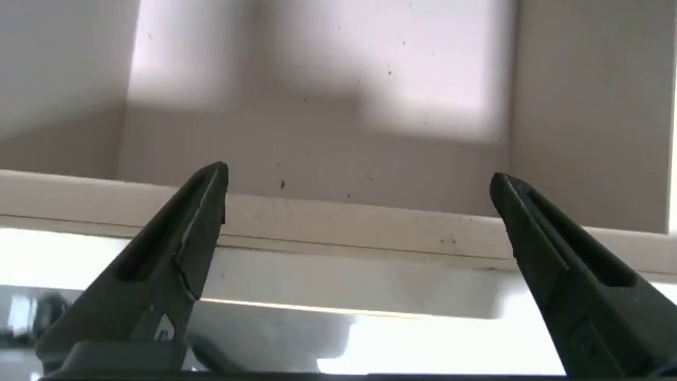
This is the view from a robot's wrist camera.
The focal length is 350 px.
### Depth to pixel <259, 360>, please. I need it in inches.
Its depth is about 11.1 inches.

### what is distance of pixel <496, 115> to the camera
I need it in inches.
The camera is 12.2 inches from pixel <496, 115>.

### Find the distance between pixel <651, 106> and the camera. I need it in inches.
Close to 6.8 inches.

### Which is at less depth: pixel <555, 146> or pixel <253, 97>?
It looks like pixel <555, 146> is nearer.

### camera to pixel <282, 79> distance pls
I need it in inches.
Looks like 11.7 inches.

### Pixel <259, 360> and pixel <496, 115>: distance? I need it in inches.
It's about 11.5 inches.

